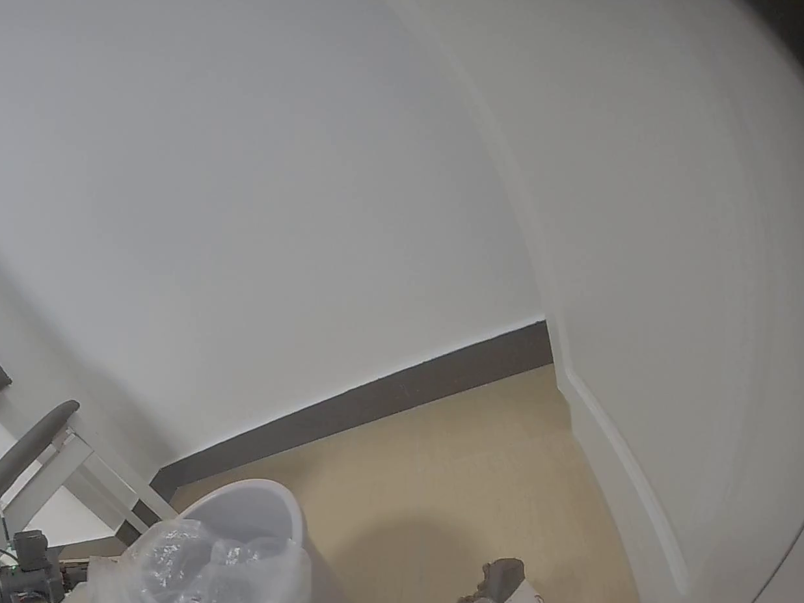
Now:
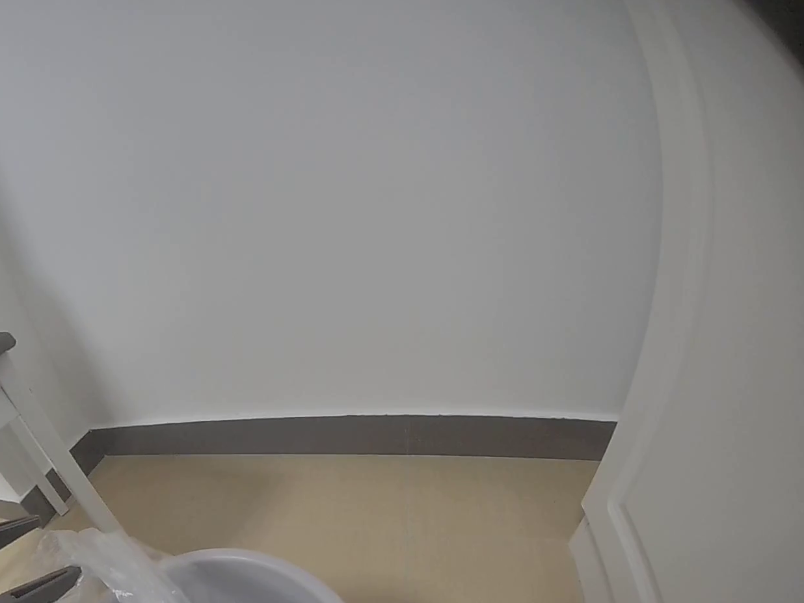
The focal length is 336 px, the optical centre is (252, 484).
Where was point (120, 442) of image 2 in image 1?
[187, 472]
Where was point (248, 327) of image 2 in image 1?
[247, 348]
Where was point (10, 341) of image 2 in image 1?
[75, 405]
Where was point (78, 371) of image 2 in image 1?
[138, 423]
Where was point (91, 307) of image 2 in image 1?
[132, 371]
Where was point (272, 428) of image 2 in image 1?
[296, 422]
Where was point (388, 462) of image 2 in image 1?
[398, 419]
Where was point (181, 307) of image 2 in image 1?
[195, 350]
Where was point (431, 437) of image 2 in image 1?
[427, 384]
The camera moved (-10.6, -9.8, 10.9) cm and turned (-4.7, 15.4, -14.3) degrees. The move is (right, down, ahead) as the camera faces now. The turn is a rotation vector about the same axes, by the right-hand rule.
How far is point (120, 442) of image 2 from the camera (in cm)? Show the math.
Same point in image 1: (187, 472)
Lens distortion: small
Corrected for the turn = (187, 472) rotated by (4.7, -15.4, 14.3) degrees = (95, 413)
Shift in y = 413 − 442 = -29 px
Pixels from centre = 413 − 484 = -71 px
Depth = (focal length × move down − pixels from centre × move ahead) ÷ shift = (336 × (-9.8) − (-71) × 10.9) ÷ (-29) = (-3292.8 − (-773.9)) ÷ (-29) = -2518.9 ÷ (-29) = 86.9 cm
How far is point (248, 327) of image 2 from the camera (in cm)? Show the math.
Same point in image 1: (247, 348)
Lens distortion: too large to triangulate
Depth by eye ≈ 55.3 cm
